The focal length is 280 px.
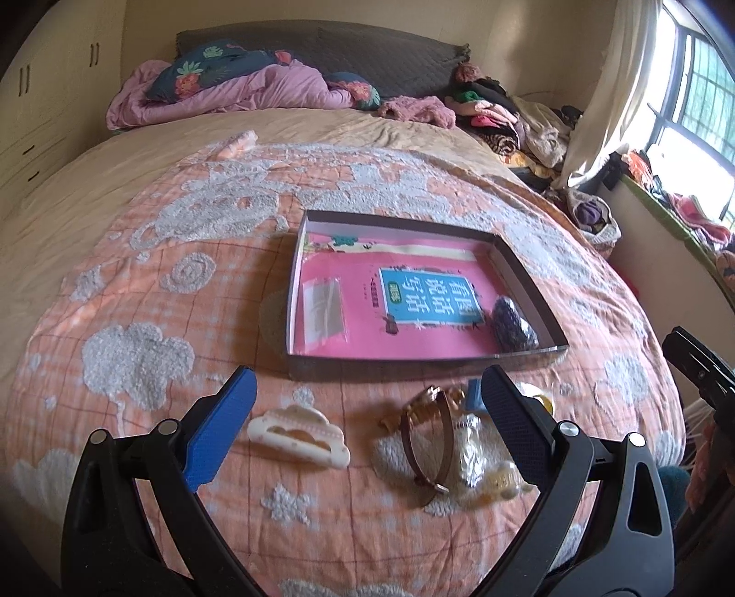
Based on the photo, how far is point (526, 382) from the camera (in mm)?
270

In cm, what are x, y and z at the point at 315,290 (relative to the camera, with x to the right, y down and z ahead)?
(-5.4, -0.2, 29.4)

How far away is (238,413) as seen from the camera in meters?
0.09

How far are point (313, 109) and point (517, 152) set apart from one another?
47.97 inches

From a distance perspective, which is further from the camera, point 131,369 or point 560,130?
point 560,130

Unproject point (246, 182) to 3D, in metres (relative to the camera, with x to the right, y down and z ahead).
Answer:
(-0.231, -0.212, 0.479)

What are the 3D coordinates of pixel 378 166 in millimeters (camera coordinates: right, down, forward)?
(27, -302, 635)

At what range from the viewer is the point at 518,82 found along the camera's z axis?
1.64 metres

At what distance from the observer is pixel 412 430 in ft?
0.72

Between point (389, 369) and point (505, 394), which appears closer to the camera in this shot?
point (505, 394)

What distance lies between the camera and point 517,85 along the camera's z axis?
1659 mm

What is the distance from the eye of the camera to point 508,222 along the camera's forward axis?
21.83 inches

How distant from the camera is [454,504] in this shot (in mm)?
175

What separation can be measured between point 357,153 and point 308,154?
0.414 ft

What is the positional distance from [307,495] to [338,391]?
9.5 cm

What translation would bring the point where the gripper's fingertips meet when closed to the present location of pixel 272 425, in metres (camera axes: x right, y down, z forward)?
(-0.069, 0.062, 0.052)

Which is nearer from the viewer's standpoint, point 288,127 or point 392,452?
point 392,452

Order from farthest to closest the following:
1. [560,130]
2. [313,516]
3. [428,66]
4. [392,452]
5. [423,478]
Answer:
[428,66] > [560,130] > [392,452] > [423,478] > [313,516]

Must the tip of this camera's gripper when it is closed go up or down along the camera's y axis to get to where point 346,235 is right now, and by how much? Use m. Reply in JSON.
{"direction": "up", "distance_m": 0.116}

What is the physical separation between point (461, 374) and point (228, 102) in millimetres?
1510

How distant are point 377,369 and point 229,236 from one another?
27.0cm

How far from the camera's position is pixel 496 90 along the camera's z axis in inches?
57.27

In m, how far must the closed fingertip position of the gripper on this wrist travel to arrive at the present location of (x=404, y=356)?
0.15

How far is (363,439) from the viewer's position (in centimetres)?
20.8

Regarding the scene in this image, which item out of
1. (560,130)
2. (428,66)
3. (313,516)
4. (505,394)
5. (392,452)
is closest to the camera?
(505,394)

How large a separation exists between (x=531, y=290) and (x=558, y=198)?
1465 millimetres

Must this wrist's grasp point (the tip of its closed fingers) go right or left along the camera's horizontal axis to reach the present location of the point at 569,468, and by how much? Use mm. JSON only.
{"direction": "right", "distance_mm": 50}
